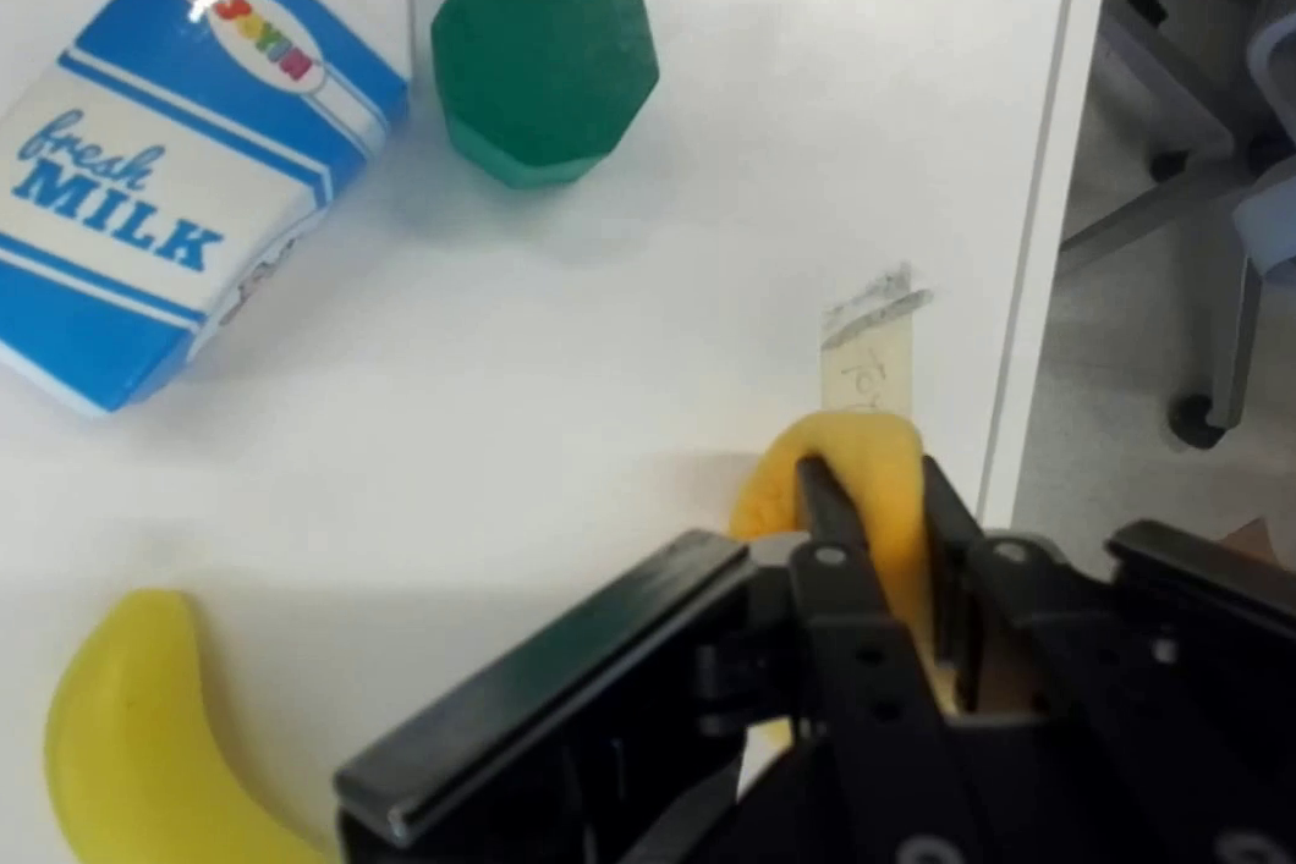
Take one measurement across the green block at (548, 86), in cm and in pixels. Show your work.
Actual size ~ 3.9 cm
Edges: (435, 86), (654, 86)
Apparent size = 654 - 435 = 219 px
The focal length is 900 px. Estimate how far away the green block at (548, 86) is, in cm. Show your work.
Depth = focal length * actual size / apparent size = 900 * 3.9 / 219 = 16.0 cm
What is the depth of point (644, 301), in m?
0.22
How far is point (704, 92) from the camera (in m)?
0.21
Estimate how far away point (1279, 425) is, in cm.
142.6
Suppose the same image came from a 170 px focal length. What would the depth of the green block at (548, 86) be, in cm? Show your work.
Depth = focal length * actual size / apparent size = 170 * 3.9 / 219 = 3.0 cm
